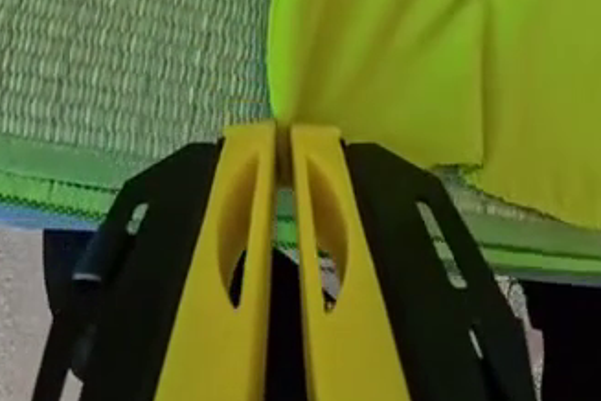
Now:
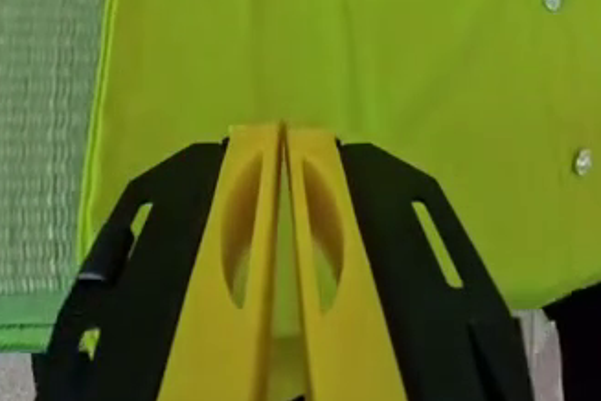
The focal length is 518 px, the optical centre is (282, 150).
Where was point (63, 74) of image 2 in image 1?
out of view
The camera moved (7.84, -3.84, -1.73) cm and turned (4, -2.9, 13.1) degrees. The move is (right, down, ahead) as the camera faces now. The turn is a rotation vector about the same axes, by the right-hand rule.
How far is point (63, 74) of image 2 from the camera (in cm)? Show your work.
Same point in image 1: out of view, so can't triangulate
Depth by eye ~ 23.6 cm
